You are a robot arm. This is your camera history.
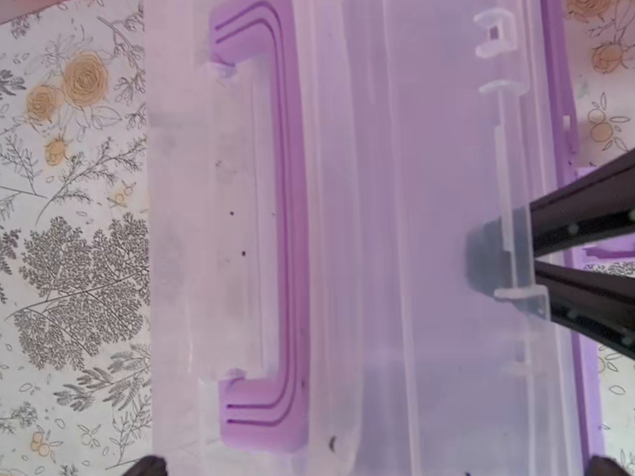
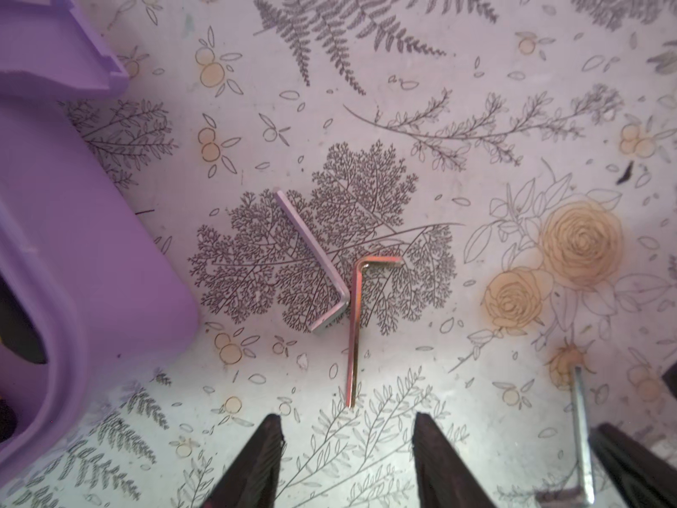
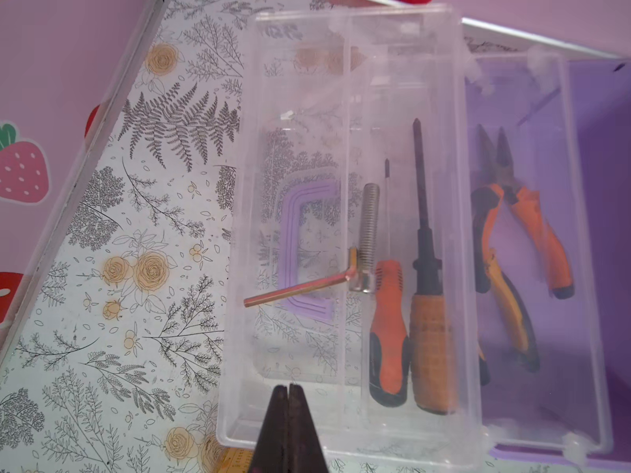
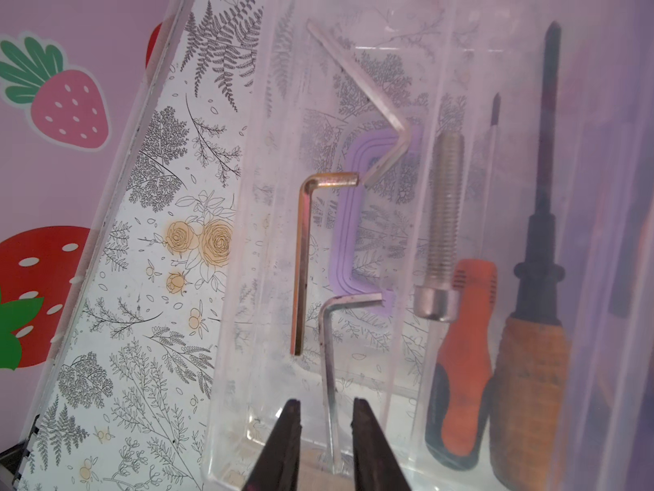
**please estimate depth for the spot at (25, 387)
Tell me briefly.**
About 32.3 cm.

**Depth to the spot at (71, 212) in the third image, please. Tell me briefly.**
It's roughly 28.2 cm from the lens.

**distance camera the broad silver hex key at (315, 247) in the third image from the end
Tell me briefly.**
13.9 cm from the camera.

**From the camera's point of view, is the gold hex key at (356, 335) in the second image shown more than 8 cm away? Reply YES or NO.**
YES

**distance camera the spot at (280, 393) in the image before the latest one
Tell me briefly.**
Close to 8.4 cm.

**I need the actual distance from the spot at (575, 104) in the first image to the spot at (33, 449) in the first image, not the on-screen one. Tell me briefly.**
The distance is about 44.1 cm.

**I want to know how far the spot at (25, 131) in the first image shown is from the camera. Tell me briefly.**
Its depth is about 39.1 cm.

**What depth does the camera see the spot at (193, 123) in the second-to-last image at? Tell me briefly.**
I'd say 29.9 cm.

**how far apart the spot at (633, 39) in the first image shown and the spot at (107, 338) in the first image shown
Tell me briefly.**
Around 40.8 cm, point to point.

